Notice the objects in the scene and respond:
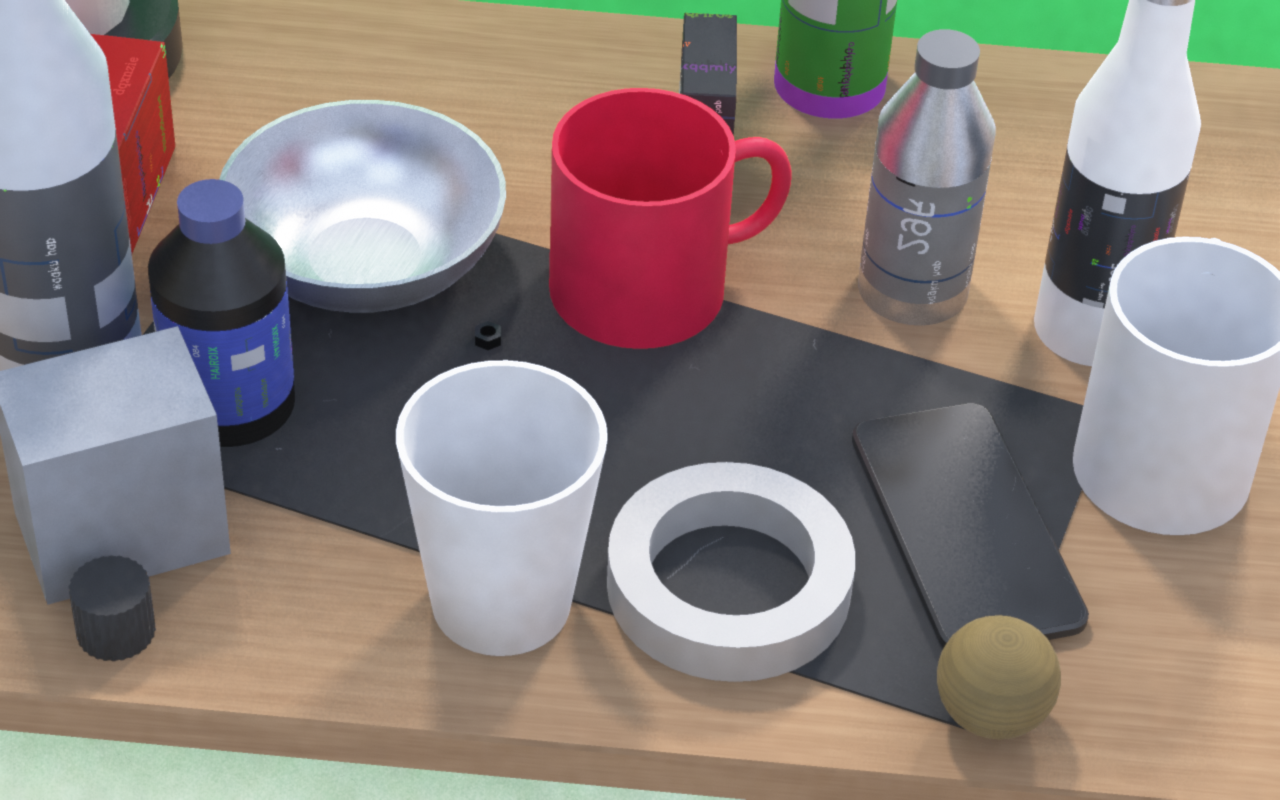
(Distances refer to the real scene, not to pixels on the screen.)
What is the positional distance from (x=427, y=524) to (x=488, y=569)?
1.28 inches

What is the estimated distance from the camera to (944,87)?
129.5cm

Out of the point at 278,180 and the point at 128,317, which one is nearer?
the point at 128,317

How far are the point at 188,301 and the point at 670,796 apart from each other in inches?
31.74

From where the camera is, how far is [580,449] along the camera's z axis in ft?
3.93

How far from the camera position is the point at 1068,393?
1356mm

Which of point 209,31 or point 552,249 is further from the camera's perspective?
point 209,31

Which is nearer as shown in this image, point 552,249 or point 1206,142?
point 552,249

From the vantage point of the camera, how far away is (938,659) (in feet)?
4.03

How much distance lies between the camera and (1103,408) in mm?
1265

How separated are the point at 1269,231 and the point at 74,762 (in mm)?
957

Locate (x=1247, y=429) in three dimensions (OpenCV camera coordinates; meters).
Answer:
(0.279, 0.014, 1.247)

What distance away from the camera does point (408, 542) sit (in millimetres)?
1266

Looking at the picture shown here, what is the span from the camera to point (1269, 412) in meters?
1.26

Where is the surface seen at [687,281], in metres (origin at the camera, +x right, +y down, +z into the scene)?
(0.023, -0.059, 1.341)

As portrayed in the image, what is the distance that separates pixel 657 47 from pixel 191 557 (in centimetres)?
45.5

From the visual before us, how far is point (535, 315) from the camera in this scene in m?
1.38
